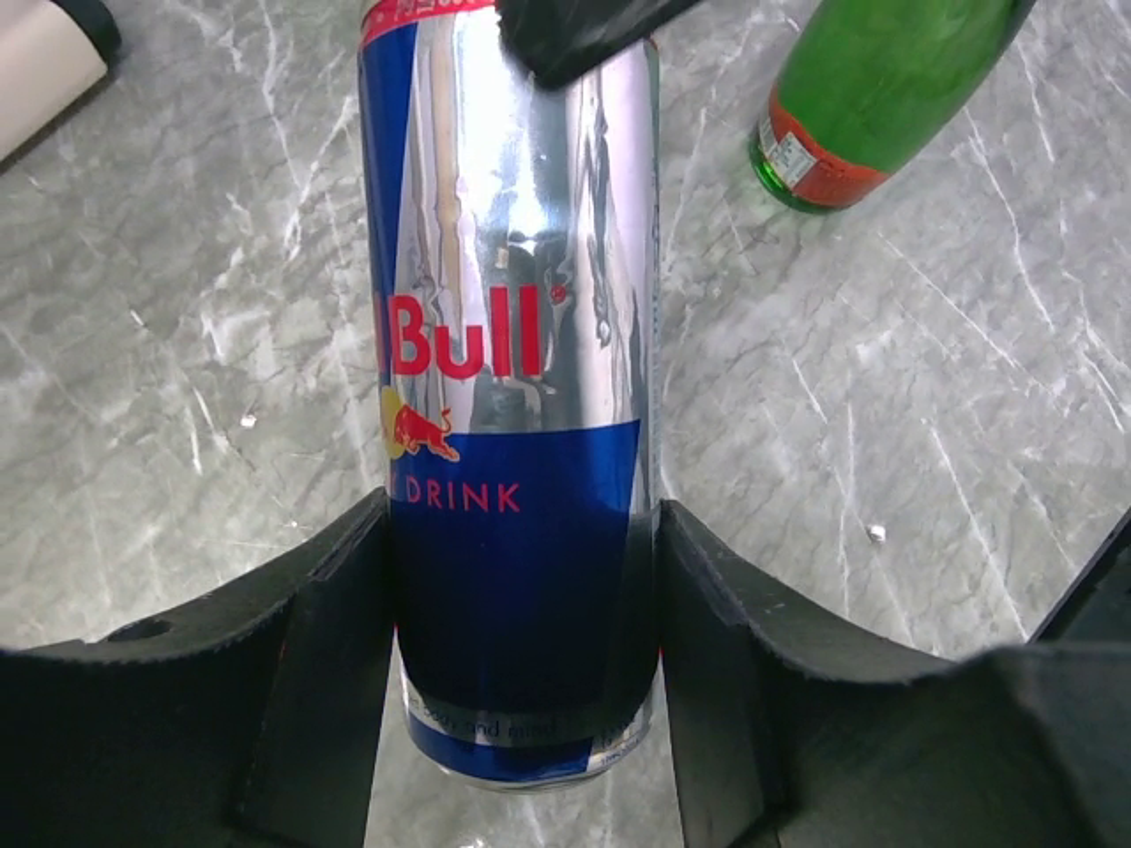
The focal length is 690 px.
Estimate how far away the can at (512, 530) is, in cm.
11.1
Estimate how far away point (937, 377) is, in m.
0.307
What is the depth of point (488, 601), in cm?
11.3
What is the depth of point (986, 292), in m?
0.328
